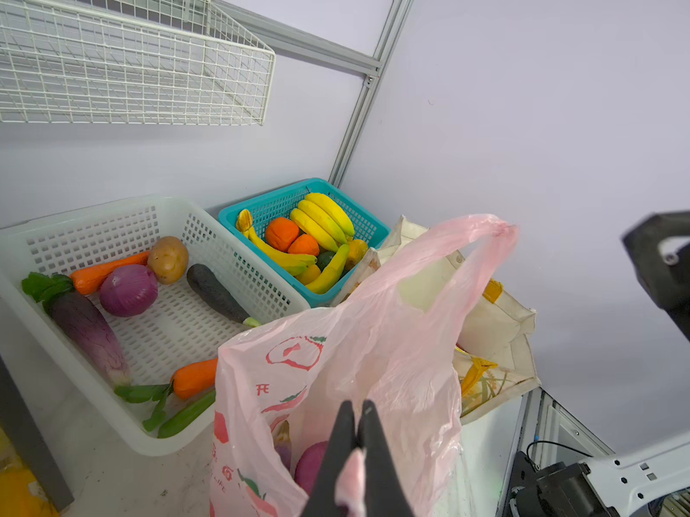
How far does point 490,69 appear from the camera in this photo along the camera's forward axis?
0.584 metres

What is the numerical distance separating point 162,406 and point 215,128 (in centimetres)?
42.4

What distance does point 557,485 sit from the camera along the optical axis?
393 millimetres

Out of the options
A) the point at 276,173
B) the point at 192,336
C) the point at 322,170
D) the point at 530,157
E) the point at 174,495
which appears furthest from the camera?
the point at 322,170

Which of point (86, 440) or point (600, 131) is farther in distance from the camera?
point (600, 131)

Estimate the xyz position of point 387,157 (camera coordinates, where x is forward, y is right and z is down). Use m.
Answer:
(0.783, 0.116, -0.257)

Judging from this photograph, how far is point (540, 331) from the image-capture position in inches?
26.29

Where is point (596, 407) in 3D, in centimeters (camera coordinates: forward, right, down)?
(64.1, 57.6, 31.9)

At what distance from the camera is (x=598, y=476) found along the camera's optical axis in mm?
372

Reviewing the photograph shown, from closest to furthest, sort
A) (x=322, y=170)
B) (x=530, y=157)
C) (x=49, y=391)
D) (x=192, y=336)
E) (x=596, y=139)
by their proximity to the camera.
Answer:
(x=49, y=391)
(x=192, y=336)
(x=596, y=139)
(x=530, y=157)
(x=322, y=170)

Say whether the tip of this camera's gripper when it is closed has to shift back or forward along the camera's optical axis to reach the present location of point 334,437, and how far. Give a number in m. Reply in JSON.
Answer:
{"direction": "back", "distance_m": 0.017}

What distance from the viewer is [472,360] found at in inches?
15.47

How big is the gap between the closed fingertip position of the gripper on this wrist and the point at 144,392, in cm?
39.9

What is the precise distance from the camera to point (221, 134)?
0.550 m

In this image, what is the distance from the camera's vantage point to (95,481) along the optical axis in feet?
1.110

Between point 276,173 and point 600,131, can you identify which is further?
point 276,173

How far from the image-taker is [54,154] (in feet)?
1.311

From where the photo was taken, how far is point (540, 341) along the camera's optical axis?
67.4 centimetres

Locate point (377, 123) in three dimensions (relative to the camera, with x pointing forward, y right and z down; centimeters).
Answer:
(77.3, 8.7, -33.8)

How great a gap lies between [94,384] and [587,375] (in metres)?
0.873

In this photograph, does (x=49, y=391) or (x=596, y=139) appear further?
(x=596, y=139)

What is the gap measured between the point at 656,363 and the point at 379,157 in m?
0.739

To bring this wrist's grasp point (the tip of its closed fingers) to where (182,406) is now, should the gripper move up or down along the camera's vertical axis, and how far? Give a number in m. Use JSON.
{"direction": "down", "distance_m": 0.136}

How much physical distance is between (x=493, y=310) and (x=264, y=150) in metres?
0.555

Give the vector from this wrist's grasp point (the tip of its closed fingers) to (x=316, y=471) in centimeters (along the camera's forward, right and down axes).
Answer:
(19.0, -3.1, 14.2)

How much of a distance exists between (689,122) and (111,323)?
94.4 cm

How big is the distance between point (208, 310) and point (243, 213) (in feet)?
0.599
